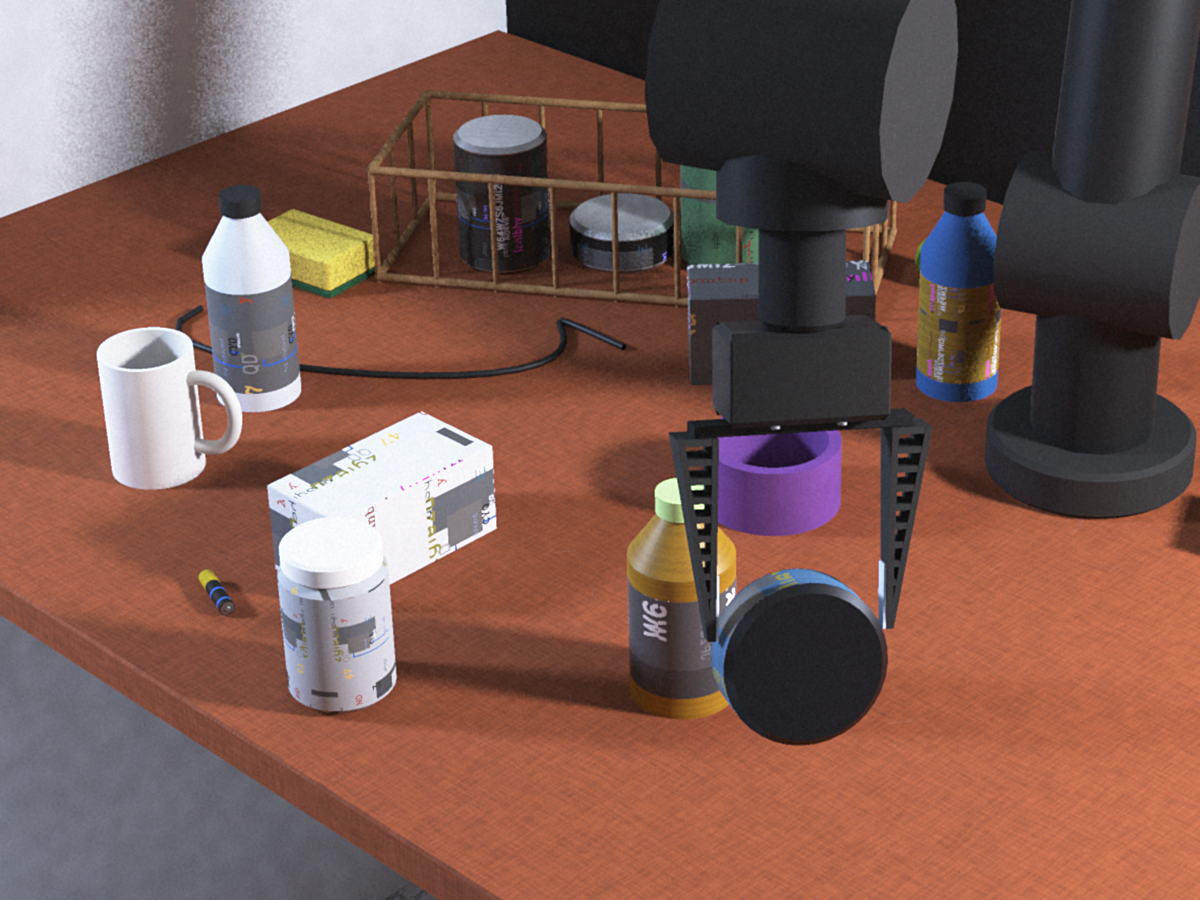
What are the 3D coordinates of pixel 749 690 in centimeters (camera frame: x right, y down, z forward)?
(7.4, 11.9, 135.1)

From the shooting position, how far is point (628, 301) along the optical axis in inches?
83.65

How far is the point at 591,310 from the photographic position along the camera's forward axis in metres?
2.117

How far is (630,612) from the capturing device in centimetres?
163.0

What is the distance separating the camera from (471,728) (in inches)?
64.49

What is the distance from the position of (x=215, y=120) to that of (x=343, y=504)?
2.565 ft

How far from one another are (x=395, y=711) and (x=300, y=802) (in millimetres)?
84

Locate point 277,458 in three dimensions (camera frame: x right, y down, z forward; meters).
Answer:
(-0.229, 0.006, 1.929)

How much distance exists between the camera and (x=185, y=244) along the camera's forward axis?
7.352 feet

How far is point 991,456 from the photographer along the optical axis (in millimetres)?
1866

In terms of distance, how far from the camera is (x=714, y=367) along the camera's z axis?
1.340 m

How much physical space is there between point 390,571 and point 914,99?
62.6 cm

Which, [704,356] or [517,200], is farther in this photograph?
[517,200]

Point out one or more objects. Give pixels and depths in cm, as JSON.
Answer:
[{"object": "bottle", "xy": [959, 301], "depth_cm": 193.4}, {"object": "box", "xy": [397, 492], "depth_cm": 175.5}]

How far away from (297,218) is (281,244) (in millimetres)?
249

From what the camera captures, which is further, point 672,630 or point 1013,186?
point 1013,186

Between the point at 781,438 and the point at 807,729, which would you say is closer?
the point at 807,729

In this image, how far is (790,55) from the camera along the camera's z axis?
4.089 feet
